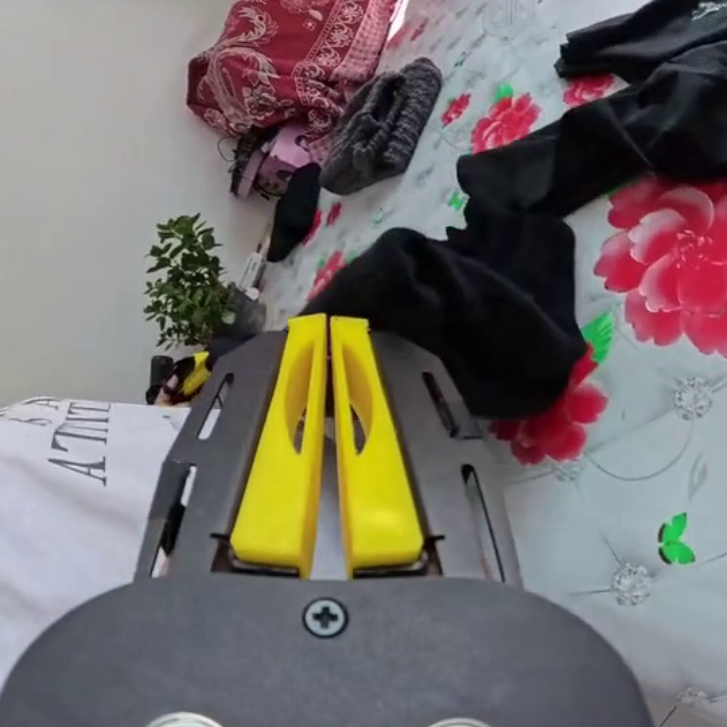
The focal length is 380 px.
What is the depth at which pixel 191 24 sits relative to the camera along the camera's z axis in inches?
55.22

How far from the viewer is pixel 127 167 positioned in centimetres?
145.6

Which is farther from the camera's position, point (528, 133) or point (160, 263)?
point (160, 263)

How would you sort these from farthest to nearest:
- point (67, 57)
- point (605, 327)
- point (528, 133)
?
point (67, 57), point (528, 133), point (605, 327)

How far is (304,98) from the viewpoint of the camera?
48.78 inches

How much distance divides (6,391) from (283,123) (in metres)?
1.906

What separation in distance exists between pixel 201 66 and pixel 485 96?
1554mm

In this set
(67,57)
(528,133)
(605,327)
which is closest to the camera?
(605,327)

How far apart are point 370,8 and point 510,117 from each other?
54.75 inches

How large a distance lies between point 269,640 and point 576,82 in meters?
0.710

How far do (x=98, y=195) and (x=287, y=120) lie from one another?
3.294 ft

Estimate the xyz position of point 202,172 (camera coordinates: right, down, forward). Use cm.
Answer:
(-79.8, -95.7, 163.5)

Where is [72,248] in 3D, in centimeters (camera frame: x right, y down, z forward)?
(-139.9, -53.5, 141.7)

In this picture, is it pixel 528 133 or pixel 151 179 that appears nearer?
pixel 528 133

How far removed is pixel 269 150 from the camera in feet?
4.544

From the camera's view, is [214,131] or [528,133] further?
[214,131]

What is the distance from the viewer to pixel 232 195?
1.726m

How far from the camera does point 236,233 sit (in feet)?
5.841

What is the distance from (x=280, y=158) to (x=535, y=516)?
1.515 m

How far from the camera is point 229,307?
1.268m

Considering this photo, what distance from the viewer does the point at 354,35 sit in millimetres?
1275

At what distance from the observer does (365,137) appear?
82.2 cm

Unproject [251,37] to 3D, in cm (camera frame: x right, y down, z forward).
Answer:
(-43.0, -135.6, 115.9)
